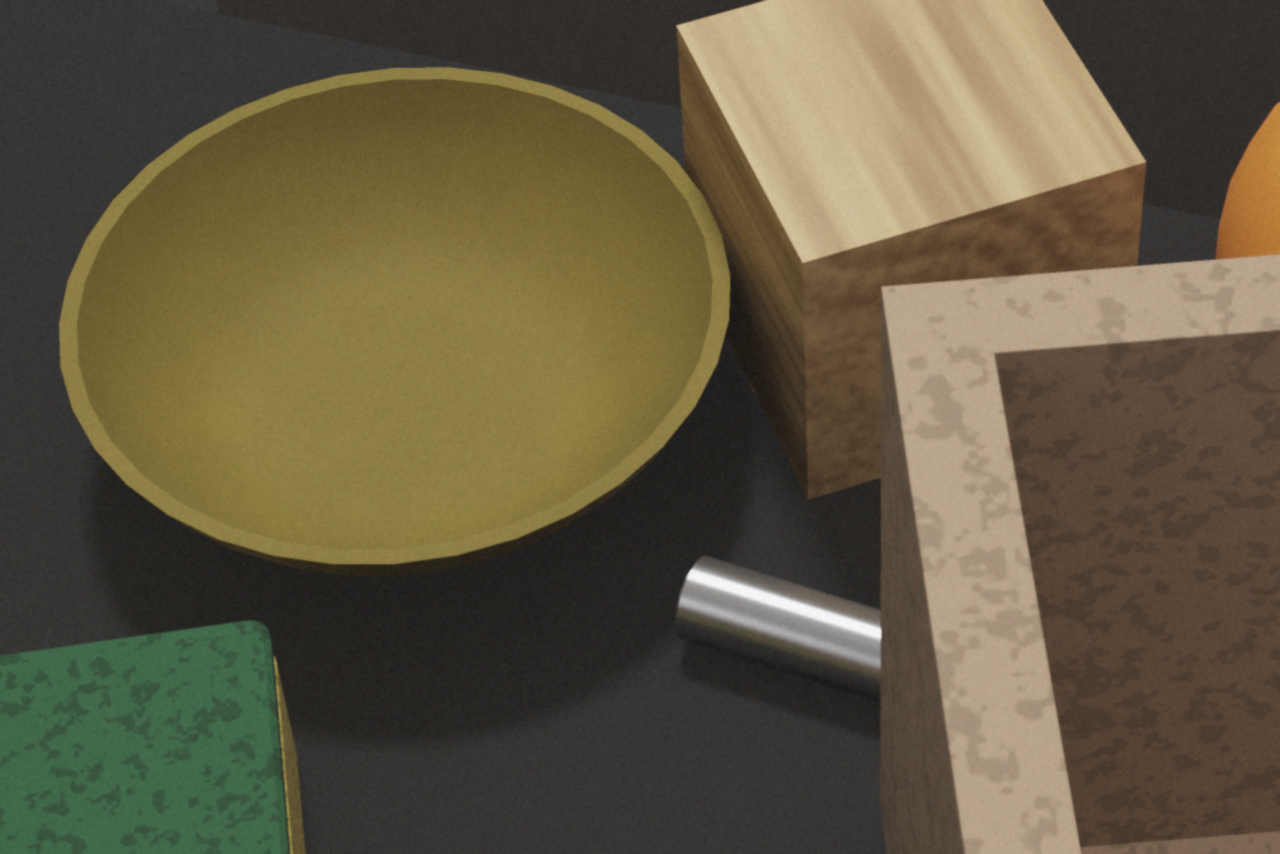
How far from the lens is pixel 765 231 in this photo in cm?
55.2

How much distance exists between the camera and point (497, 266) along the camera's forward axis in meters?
0.61

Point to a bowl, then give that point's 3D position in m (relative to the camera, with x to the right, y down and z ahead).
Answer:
(395, 319), at (-0.043, -0.019, 0.605)

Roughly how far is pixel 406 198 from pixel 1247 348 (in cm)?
21.4

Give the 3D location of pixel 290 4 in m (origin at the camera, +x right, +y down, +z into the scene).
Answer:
(-0.109, -0.131, 1.059)

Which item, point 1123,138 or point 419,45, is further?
point 419,45

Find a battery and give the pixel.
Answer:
(782, 626)

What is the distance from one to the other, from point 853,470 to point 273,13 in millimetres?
529

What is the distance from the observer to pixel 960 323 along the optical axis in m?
0.44

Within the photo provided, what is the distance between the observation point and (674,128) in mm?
638

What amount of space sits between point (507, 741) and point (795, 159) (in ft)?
0.34

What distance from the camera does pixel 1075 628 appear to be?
0.48 m

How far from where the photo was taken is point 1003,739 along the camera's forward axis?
0.40 metres

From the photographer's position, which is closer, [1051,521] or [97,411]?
[1051,521]

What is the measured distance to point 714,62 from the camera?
0.56 meters

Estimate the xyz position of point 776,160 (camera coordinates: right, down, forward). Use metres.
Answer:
(0.022, -0.043, 0.549)

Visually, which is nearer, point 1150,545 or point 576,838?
point 1150,545

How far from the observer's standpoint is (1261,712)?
1.648ft

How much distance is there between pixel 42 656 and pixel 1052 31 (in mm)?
194
